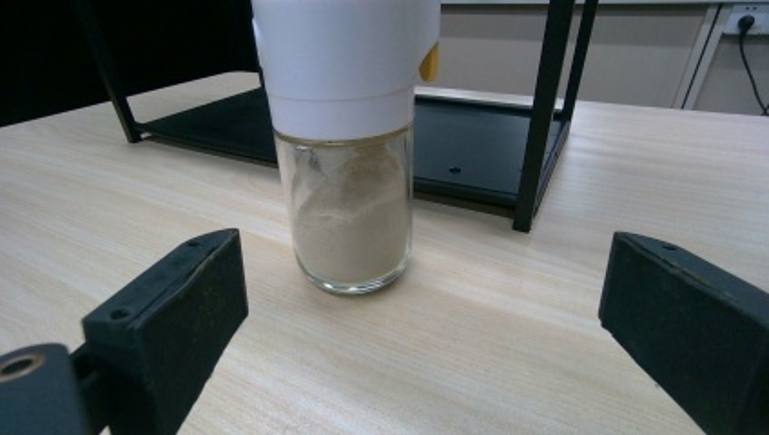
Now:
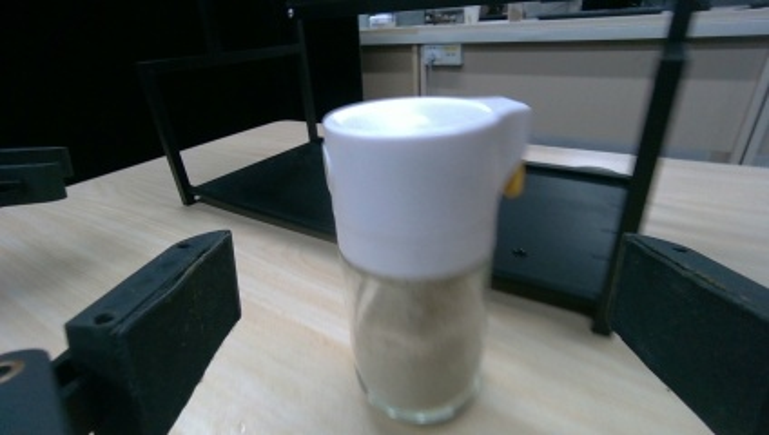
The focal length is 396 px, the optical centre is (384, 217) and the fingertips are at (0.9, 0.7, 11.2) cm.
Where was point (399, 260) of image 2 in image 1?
[326, 123]
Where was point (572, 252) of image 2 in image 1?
[500, 168]
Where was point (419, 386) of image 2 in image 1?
[351, 257]
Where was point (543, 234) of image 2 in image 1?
[475, 155]
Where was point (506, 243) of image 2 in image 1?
[444, 162]
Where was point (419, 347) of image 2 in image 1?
[350, 217]
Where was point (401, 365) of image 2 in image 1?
[334, 237]
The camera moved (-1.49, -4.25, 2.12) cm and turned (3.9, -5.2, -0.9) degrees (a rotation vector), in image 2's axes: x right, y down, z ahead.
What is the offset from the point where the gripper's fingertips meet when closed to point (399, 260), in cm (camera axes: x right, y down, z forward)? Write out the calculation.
Match in image 1: (326, 123)
Lens distortion: small
Without the rotation = (326, 123) rotated by (-3.9, 5.2, 0.9) degrees = (364, 151)
Parallax in y = 151 − 260 = -109 px
Pixels from centre = 151 − 217 = -66 px
Depth = (focal length × move down − pixels from centre × move ahead) / parallax = (396 × (-4.25) − (-66) × 2.12) / (-109) = (-1683 − (-139.92)) / (-109) = -1543.08 / (-109) = 14.2 cm
Right of the camera = (x − centre x) × depth / focal length = (399 − 384) × 14.2 / 396 = 0.5 cm
Down from the camera = (y − centre y) × depth / focal length = (260 − 217) × 14.2 / 396 = 1.5 cm
From the fingertips = (right, down, depth) − fingertips = (0.5, 1.5, 14.2) − (0.9, 0.7, 11.2) = (-0.4, 0.8, 3.0) cm
Between the fingers? no
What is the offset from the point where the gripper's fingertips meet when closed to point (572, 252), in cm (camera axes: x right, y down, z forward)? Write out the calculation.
Match in image 1: (500, 168)
Lens distortion: small
Without the rotation = (500, 168) rotated by (-3.9, 5.2, 0.9) degrees = (540, 196)
Parallax in y = 196 − 252 = -56 px
Pixels from centre = 196 − 217 = -21 px
Depth = (focal length × move down − pixels from centre × move ahead) / parallax = (396 × (-4.25) − (-21) × 2.12) / (-56) = (-1683 − (-44.52)) / (-56) = -1638.48 / (-56) = 29.3 cm
Right of the camera = (x − centre x) × depth / focal length = (572 − 384) × 29.3 / 396 = 13.9 cm
Down from the camera = (y − centre y) × depth / focal length = (252 − 217) × 29.3 / 396 = 2.6 cm
From the fingertips = (right, down, depth) − fingertips = (13.9, 2.6, 29.3) − (0.9, 0.7, 11.2) = (13.0, 1.9, 18.1) cm
Between the fingers? no
